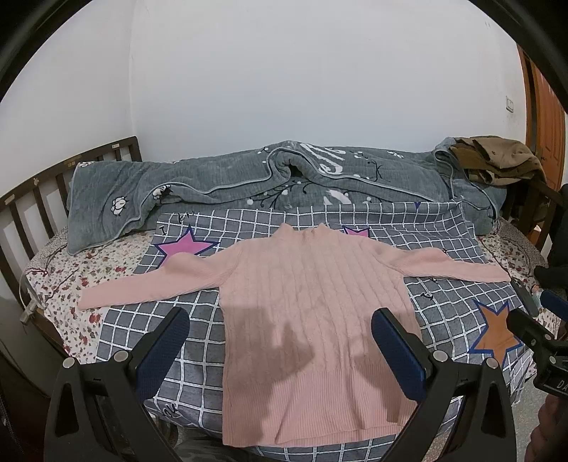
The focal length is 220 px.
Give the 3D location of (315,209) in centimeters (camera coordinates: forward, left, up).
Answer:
(64.1, -10.5, 11.2)

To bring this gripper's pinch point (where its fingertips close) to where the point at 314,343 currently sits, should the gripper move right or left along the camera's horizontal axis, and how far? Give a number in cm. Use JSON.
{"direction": "right", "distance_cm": 5.2}

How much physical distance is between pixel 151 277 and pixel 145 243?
0.218 metres

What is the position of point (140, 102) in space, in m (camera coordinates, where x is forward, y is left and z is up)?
(0.817, 0.772, 0.797)

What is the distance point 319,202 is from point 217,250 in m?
0.330

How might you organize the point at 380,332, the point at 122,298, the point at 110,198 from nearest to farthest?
the point at 380,332
the point at 122,298
the point at 110,198

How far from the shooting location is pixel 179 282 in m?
0.423

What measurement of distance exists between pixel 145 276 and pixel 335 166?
677mm

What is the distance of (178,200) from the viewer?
0.631 metres

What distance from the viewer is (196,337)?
323 mm

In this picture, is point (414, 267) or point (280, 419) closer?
point (280, 419)

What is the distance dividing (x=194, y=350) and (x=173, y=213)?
0.440 metres

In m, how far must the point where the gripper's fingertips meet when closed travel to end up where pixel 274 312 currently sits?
0.239

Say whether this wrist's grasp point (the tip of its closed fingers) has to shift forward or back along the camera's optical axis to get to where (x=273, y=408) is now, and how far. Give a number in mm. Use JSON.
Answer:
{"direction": "forward", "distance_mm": 111}

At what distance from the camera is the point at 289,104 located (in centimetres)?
83.8

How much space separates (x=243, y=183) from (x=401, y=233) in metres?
0.502

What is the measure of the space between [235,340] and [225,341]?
1.7 centimetres

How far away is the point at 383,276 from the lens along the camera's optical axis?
1.397 feet

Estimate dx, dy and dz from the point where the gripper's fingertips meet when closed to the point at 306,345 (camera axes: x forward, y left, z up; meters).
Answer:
(0.172, -0.039, -0.113)

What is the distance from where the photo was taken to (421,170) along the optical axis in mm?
659

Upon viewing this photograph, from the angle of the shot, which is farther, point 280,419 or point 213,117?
point 213,117

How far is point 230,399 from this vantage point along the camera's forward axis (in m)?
0.251

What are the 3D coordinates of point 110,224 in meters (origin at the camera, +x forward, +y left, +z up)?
(0.590, 0.595, 0.079)

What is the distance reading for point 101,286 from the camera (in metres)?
0.406

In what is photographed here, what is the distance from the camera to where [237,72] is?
29.97 inches

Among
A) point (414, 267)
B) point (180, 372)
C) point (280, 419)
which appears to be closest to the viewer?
point (280, 419)

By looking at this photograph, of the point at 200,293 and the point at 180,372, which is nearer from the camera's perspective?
the point at 180,372
